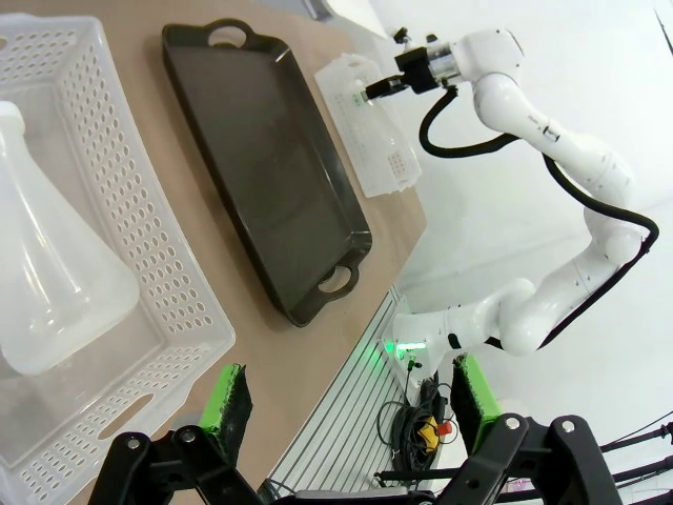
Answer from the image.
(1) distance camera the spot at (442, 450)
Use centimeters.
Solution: I'd estimate 106.1 centimeters.
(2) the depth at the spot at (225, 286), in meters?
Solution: The camera is 0.386 meters from the spot at (225, 286).
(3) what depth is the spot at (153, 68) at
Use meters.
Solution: Looks like 0.355 meters.
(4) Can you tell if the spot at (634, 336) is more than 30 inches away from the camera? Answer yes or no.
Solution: yes
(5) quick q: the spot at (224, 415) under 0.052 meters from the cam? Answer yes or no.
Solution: no
